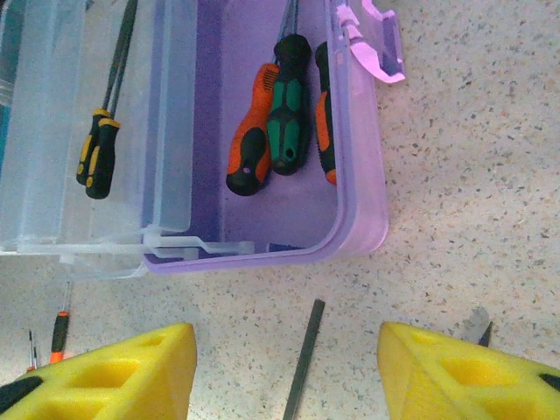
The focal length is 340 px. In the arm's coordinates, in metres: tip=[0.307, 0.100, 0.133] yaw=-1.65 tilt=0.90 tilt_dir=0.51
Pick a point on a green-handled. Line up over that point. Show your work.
Green-handled: pixel (289, 127)
Going straight down, the gripper lands at: (411, 318)
Gap right in the picture ≈ -0.057 m
Gap up in the picture ≈ 0.121 m
Picture right, in the arm's axes = (cos(yaw), sin(yaw)) = (cos(-1.65), sin(-1.65)) = (-0.079, -0.997)
Picture up, in the arm's axes = (-sin(yaw), cos(yaw)) = (0.997, -0.079)
Move = gap right × picture right + gap up × picture up = -0.057 × (-0.079, -0.997) + 0.121 × (0.997, -0.079) = (0.125, 0.047) m
Target = tip + move = (0.307, 0.100) + (0.125, 0.047) = (0.432, 0.147) m
Distance to move = √(0.125² + 0.047²) = 0.134 m
Lined up before the move (within 0.02 m)? 0.134 ≥ 0.02, so no
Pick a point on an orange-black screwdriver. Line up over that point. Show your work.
Orange-black screwdriver: pixel (324, 111)
Going straight down, the gripper lands at: (411, 318)
Gap right in the picture ≈ -0.029 m
Gap up in the picture ≈ 0.121 m
Picture right, in the arm's axes = (cos(yaw), sin(yaw)) = (cos(-1.65), sin(-1.65)) = (-0.079, -0.997)
Picture up, in the arm's axes = (-sin(yaw), cos(yaw)) = (0.997, -0.079)
Move = gap right × picture right + gap up × picture up = -0.029 × (-0.079, -0.997) + 0.121 × (0.997, -0.079) = (0.123, 0.019) m
Target = tip + move = (0.307, 0.100) + (0.123, 0.019) = (0.430, 0.119) m
Distance to move = √(0.123² + 0.019²) = 0.124 m
Lined up before the move (within 0.02 m)? 0.124 ≥ 0.02, so no
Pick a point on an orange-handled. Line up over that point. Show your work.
Orange-handled: pixel (249, 150)
Going straight down, the gripper lands at: (411, 318)
Gap right in the picture ≈ -0.090 m
Gap up in the picture ≈ 0.113 m
Picture right, in the arm's axes = (cos(yaw), sin(yaw)) = (cos(-1.65), sin(-1.65)) = (-0.079, -0.997)
Picture up, in the arm's axes = (-sin(yaw), cos(yaw)) = (0.997, -0.079)
Move = gap right × picture right + gap up × picture up = -0.090 × (-0.079, -0.997) + 0.113 × (0.997, -0.079) = (0.120, 0.081) m
Target = tip + move = (0.307, 0.100) + (0.120, 0.081) = (0.427, 0.181) m
Distance to move = √(0.120² + 0.081²) = 0.145 m
Lined up before the move (within 0.02 m)? 0.145 ≥ 0.02, so no
